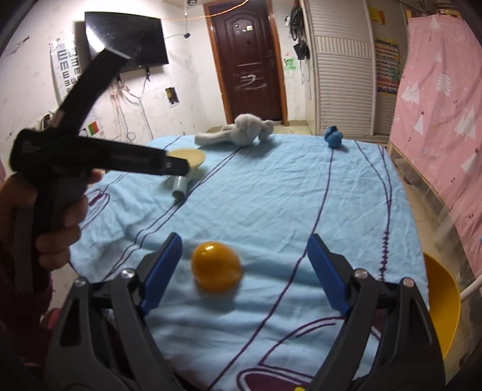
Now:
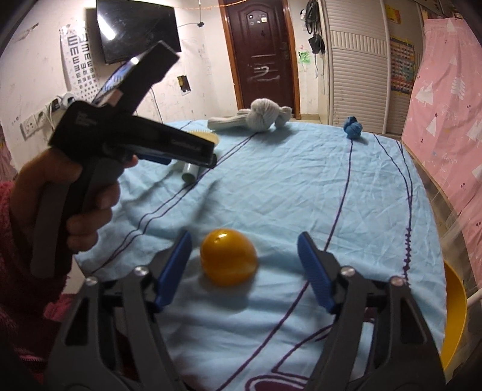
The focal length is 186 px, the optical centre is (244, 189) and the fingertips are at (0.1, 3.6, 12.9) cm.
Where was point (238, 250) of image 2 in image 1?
[224, 259]
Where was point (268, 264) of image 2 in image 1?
[251, 271]
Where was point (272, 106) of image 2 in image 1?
[254, 121]
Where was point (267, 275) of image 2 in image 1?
[250, 281]
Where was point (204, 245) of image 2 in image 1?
[194, 256]
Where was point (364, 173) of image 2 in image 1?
[344, 182]
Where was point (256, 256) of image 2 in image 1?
[240, 264]
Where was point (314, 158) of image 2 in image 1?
[296, 170]
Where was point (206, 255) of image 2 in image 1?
[196, 265]
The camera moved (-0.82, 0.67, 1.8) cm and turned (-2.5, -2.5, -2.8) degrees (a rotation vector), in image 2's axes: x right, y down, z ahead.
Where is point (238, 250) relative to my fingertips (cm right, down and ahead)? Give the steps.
Same point in image 1: (224, 259)
Lens distortion: too large to triangulate
Depth by eye: about 11.0 cm
Right of the camera = (x - centre x) * depth / focal length = (238 - 244) * 11.0 / 186 = -0.4 cm
Down from the camera = (y - centre y) * depth / focal length = (250 - 189) * 11.0 / 186 = 3.6 cm
Offset = (right, down, depth) - fingertips = (-0.4, 3.6, 11.0) - (0.1, 3.6, 12.9) = (-0.5, 0.0, -1.9) cm
Would closing now pinch that exact spot? yes
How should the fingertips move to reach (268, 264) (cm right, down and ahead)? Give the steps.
Same point in image 1: (251, 271)
Lens distortion: small
With the camera's turn undone = (251, 271) rotated by (2.5, 2.5, 2.8) degrees = (255, 262)
Shift in x = 255 - 268 = -13 px
Pixels from centre = 255 - 244 = 11 px
Depth = (focal length * move right - pixels from centre * move ahead) / shift = (186 * (-0.82) - 11 * 1.8) / (-13) = (-152.52 - 19.8) / (-13) = -172.32 / (-13) = 13.3 cm
Right of the camera: about 1.9 cm
Down from the camera: about 5.7 cm
Offset = (right, down, depth) - fingertips = (1.9, 5.7, 13.3) - (0.1, 3.6, 12.9) = (1.8, 2.1, 0.4) cm
Would closing now pinch that exact spot? no
